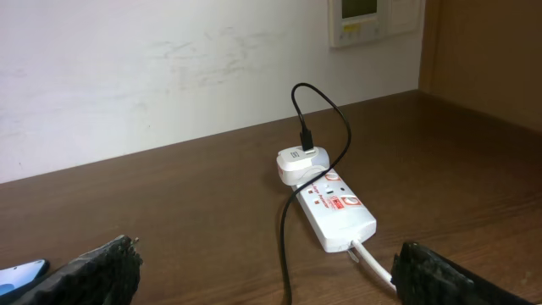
(1) In which lateral direction, left or right, does the phone located at 18,275 sit relative to the gripper?
a) right b) left
Solution: b
(2) What forward advance puts the fingertips level with the phone located at 18,275?
a) 102 millimetres b) 242 millimetres c) 157 millimetres d) 67 millimetres
Solution: c
(3) Where does the phone located at 18,275 lie vertically with respect to the gripper's line of approach, according to the wrist camera?
a) up: 195 millimetres b) down: 195 millimetres
Solution: b
